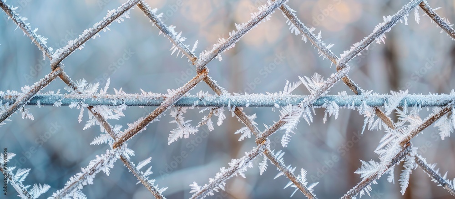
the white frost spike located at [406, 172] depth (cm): 15.5
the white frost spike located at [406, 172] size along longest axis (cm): 2.0
